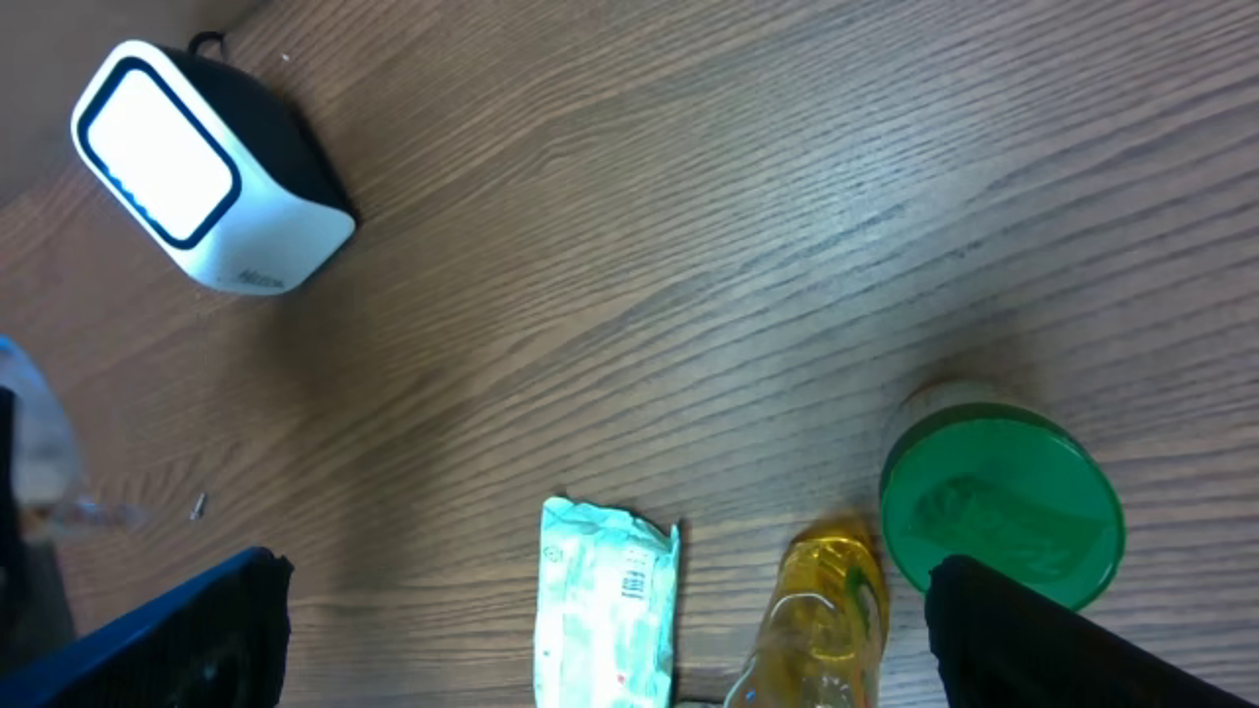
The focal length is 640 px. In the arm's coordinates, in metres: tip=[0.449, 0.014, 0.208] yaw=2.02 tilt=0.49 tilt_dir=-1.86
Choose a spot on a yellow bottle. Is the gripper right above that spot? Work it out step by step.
Yellow bottle: pixel (811, 669)
Spot straight below the gripper: (799, 381)
Gap right in the image ≈ 0.019 m
Gap up in the image ≈ -0.081 m
Image right, in the arm's axes = (cos(yaw), sin(yaw)) = (cos(2.02), sin(2.02)) = (-0.434, 0.901)
Image up, in the arm's axes = (-sin(yaw), cos(yaw)) = (-0.901, -0.434)
Move = gap right * image right + gap up * image up = 0.019 * (-0.434, 0.901) + (-0.081) * (-0.901, -0.434) = (0.065, 0.052) m
Goal = tip + move = (0.449, 0.014) + (0.065, 0.052) = (0.514, 0.066) m
Distance to move = sqrt(0.065^2 + 0.052^2) = 0.083 m
Lined up (within 0.02 m)? 0.083 >= 0.02, so no
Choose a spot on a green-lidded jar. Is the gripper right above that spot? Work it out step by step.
Green-lidded jar: pixel (994, 488)
Spot straight below the gripper: (799, 381)
Gap right in the image ≈ 0.069 m
Gap up in the image ≈ -0.016 m
Image right, in the arm's axes = (cos(yaw), sin(yaw)) = (cos(2.02), sin(2.02)) = (-0.434, 0.901)
Image up, in the arm's axes = (-sin(yaw), cos(yaw)) = (-0.901, -0.434)
Move = gap right * image right + gap up * image up = 0.069 * (-0.434, 0.901) + (-0.016) * (-0.901, -0.434) = (-0.016, 0.069) m
Goal = tip + move = (0.449, 0.014) + (-0.016, 0.069) = (0.433, 0.083) m
Distance to move = sqrt((-0.016)^2 + 0.069^2) = 0.071 m
Lined up (within 0.02 m)? 0.071 >= 0.02, so no
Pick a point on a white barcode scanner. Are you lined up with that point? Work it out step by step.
White barcode scanner: pixel (193, 146)
Spot straight below the gripper: (799, 381)
Gap right in the image ≈ -0.299 m
Gap up in the image ≈ 0.115 m
Image right, in the arm's axes = (cos(yaw), sin(yaw)) = (cos(2.02), sin(2.02)) = (-0.434, 0.901)
Image up, in the arm's axes = (-sin(yaw), cos(yaw)) = (-0.901, -0.434)
Move = gap right * image right + gap up * image up = -0.299 * (-0.434, 0.901) + 0.115 * (-0.901, -0.434) = (0.026, -0.319) m
Goal = tip + move = (0.449, 0.014) + (0.026, -0.319) = (0.475, -0.305) m
Distance to move = sqrt(0.026^2 + (-0.319)^2) = 0.320 m
Lined up (within 0.02 m)? 0.320 >= 0.02, so no
